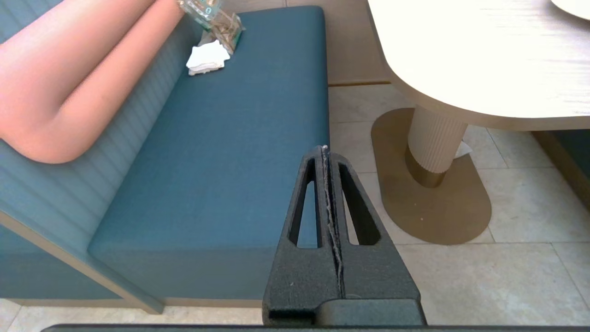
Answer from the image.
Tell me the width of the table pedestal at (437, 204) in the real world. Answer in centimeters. Roughly 41.9 cm.
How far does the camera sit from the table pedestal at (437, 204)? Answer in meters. Roughly 1.156 m.
